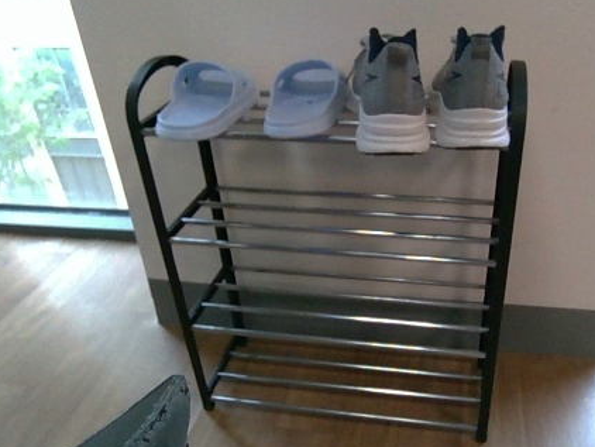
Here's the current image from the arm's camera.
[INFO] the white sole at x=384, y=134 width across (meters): 0.041
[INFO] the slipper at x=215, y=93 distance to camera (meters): 0.742
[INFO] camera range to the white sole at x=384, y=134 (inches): 24.6
